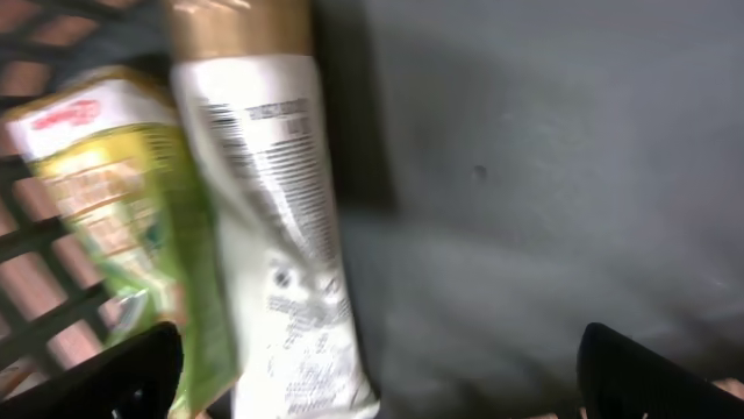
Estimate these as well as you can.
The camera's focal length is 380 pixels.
If I'm the end effector, what's the offset to the pouch near x=279, y=233 from my fingertips (inches)?

left by 1.3in, then up by 0.2in, then forward by 1.9in

Q: how far are the fingertips from the wrapper near x=116, y=210 (inches)?

about 4.1in

